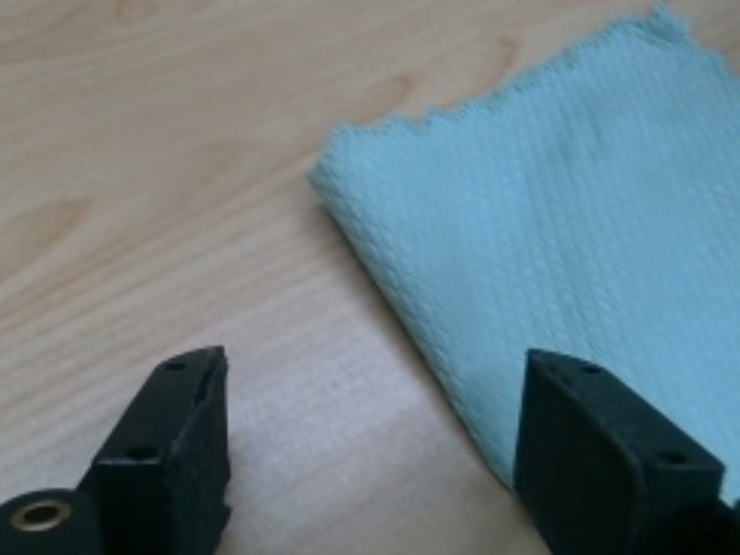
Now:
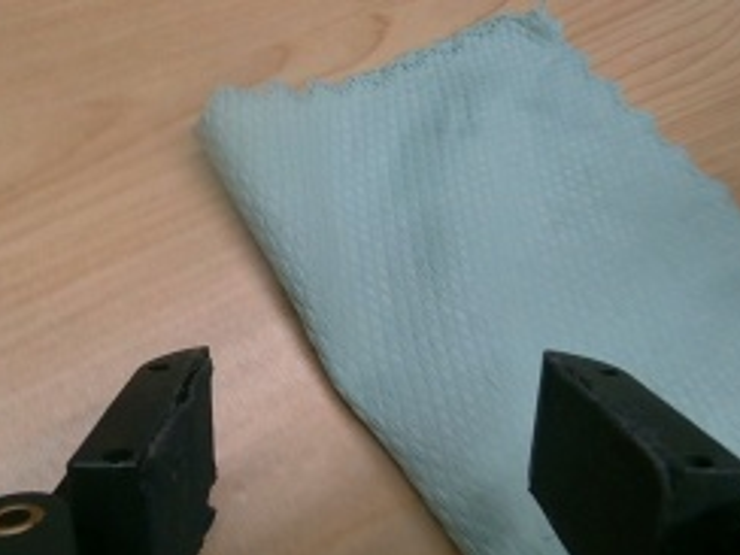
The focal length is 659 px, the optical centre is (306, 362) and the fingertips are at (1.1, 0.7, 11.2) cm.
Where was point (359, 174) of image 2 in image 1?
[484, 212]
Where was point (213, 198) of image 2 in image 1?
[333, 245]
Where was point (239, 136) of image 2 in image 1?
[358, 177]
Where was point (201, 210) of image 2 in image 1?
[321, 257]
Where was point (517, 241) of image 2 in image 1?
[675, 274]
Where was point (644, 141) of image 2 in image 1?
out of view
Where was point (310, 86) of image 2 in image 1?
[427, 116]
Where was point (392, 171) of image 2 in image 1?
[520, 205]
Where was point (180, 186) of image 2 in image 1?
[298, 232]
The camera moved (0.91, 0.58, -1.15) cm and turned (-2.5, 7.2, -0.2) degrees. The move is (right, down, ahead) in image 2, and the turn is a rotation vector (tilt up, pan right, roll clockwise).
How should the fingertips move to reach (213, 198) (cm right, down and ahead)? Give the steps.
Match in image 1: (333, 245)
Lens distortion: small
With the camera's turn undone = (333, 245) rotated by (2.5, -7.2, 0.2) degrees = (250, 215)
Parallax in x = 250 − 213 = 37 px
Pixels from centre = 250 − 306 = -56 px
Depth = (focal length × move right − pixels from centre × move ahead) ÷ parallax = (659 × 0.91 − (-56) × (-1.15)) ÷ 37 = (599.69 − 64.4) ÷ 37 = 535.29 ÷ 37 = 14.5 cm
Right of the camera = (x − centre x) × depth ÷ focal length = (213 − 306) × 14.5 ÷ 659 = -2.0 cm
Down from the camera = (y − centre y) × depth ÷ focal length = (198 − 362) × 14.5 ÷ 659 = -3.6 cm
From the fingertips = (right, down, depth) − fingertips = (-2.0, -3.6, 14.5) − (1.1, 0.7, 11.2) = (-3.1, -4.3, 3.3) cm
Between the fingers? no
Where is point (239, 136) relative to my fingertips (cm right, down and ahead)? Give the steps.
Match in image 1: (358, 177)
Lens distortion: small
With the camera's turn undone = (358, 177) rotated by (2.5, -7.2, 0.2) degrees = (276, 146)
Parallax in x = 276 − 239 = 37 px
Pixels from centre = 276 − 306 = -30 px
Depth = (focal length × move right − pixels from centre × move ahead) ÷ parallax = (659 × 0.91 − (-30) × (-1.15)) ÷ 37 = (599.69 − 34.5) ÷ 37 = 565.19 ÷ 37 = 15.3 cm
Right of the camera = (x − centre x) × depth ÷ focal length = (239 − 306) × 15.3 ÷ 659 = -1.6 cm
Down from the camera = (y − centre y) × depth ÷ focal length = (136 − 362) × 15.3 ÷ 659 = -5.2 cm
From the fingertips = (right, down, depth) − fingertips = (-1.6, -5.2, 15.3) − (1.1, 0.7, 11.2) = (-2.7, -5.9, 4.1) cm
Between the fingers? no
